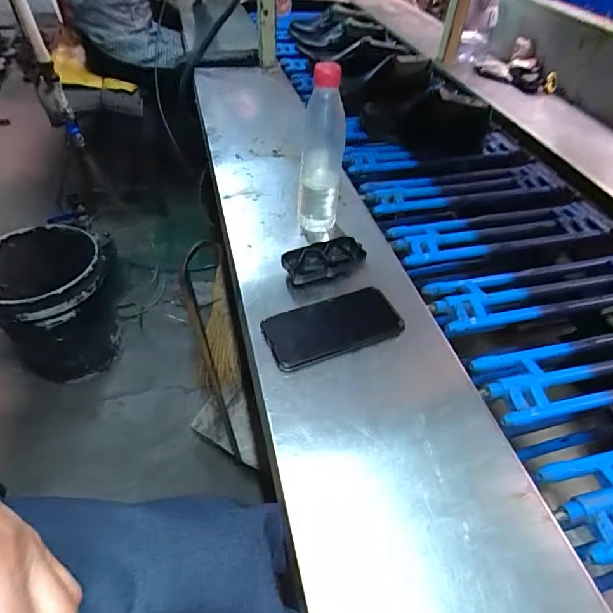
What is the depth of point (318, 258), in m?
0.560
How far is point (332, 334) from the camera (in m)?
0.506
